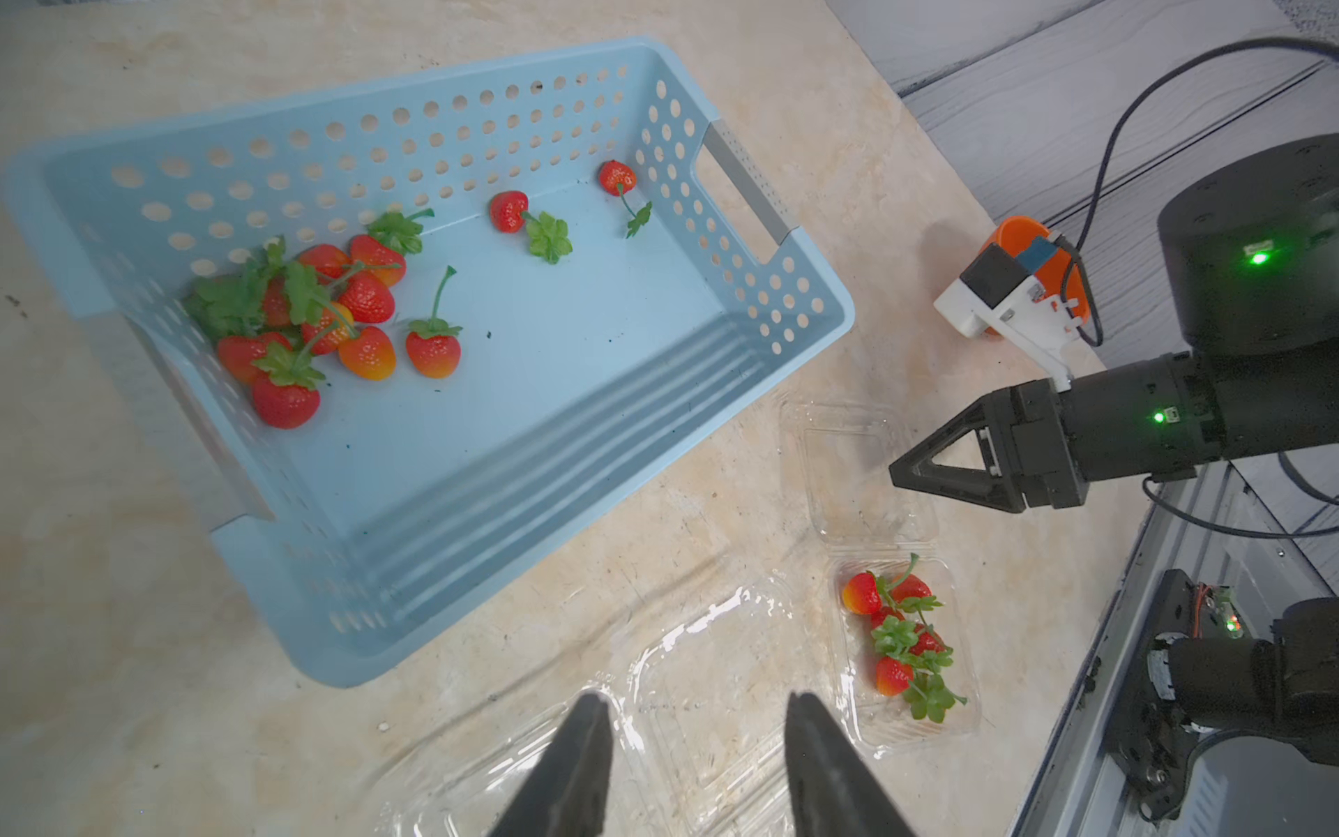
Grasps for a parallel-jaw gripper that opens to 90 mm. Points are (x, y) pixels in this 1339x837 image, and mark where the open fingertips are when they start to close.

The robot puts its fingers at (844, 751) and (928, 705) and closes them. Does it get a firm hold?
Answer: No

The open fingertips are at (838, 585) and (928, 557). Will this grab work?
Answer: No

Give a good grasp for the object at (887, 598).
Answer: [[858, 667], [944, 597]]

